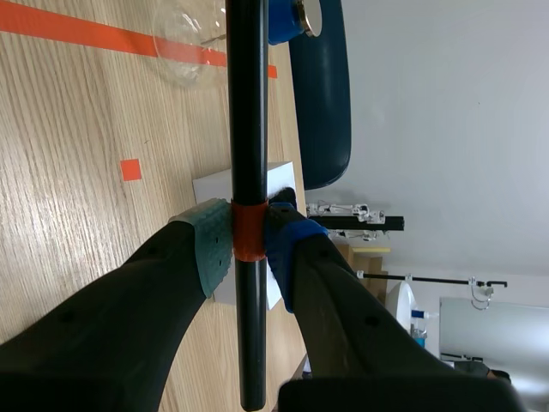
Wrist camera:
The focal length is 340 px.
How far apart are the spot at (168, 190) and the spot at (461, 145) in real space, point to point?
Roughly 147.4 centimetres.
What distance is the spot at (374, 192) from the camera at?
Looks like 194.9 centimetres.
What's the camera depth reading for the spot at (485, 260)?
The camera is 230.8 centimetres from the spot at (485, 260).
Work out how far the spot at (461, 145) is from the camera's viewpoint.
The spot at (461, 145) sits about 147.5 centimetres away.
